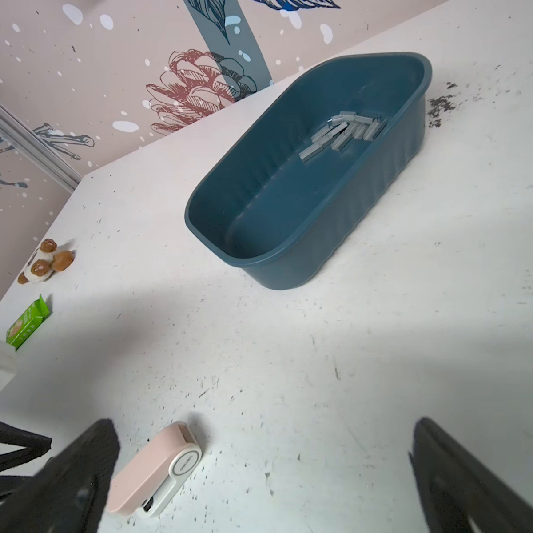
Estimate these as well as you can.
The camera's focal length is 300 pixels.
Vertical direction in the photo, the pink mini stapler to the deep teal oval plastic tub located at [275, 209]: up.
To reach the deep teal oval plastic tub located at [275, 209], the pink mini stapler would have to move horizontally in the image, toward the right.
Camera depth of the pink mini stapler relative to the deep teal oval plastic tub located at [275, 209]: closer.
